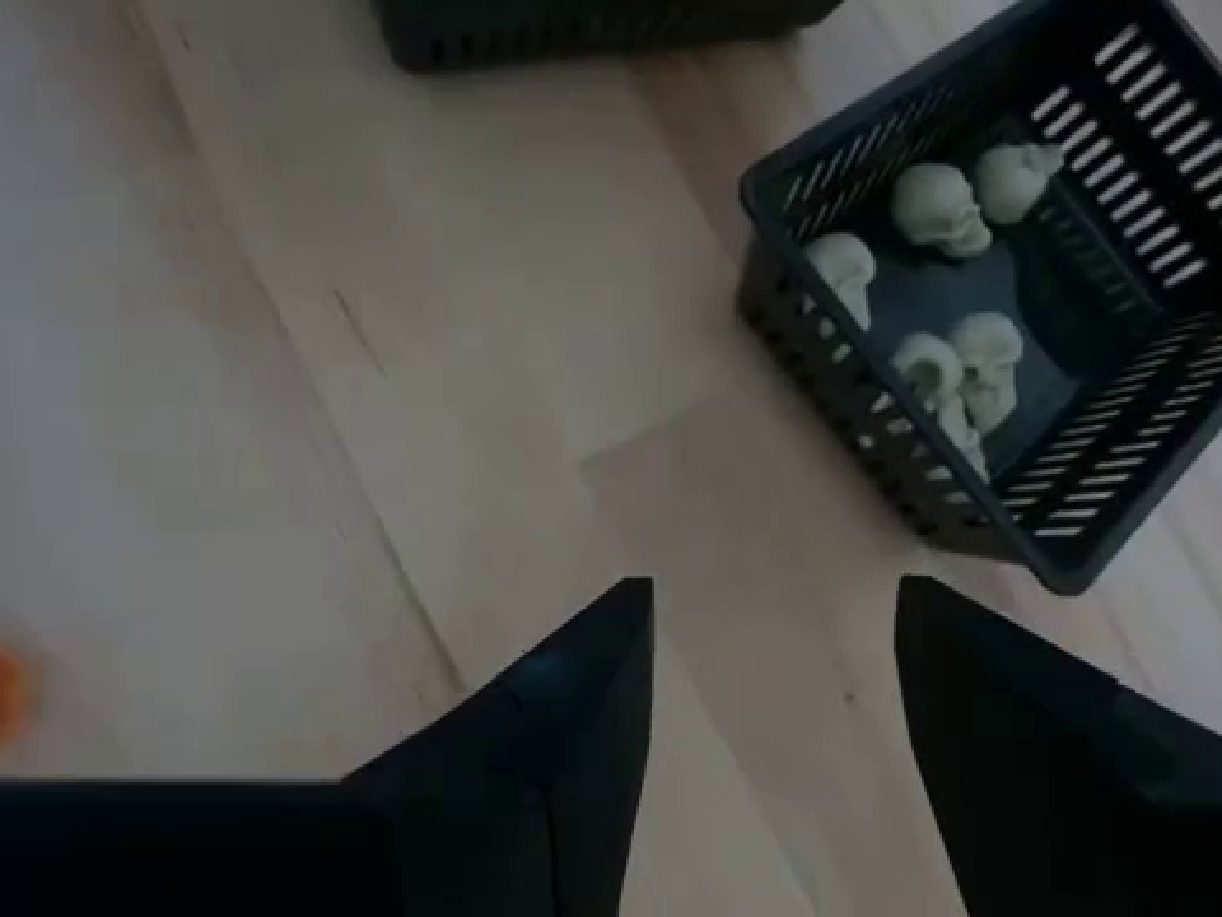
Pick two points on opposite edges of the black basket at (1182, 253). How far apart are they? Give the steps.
Physical span ≈ 11.1 cm
Edges: (894, 81), (1193, 458)
Span in the image = √((1193 - 894)² + (458 - 81)²) = 481 px
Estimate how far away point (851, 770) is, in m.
0.20
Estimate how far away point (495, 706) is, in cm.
6.9
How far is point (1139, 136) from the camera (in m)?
0.25
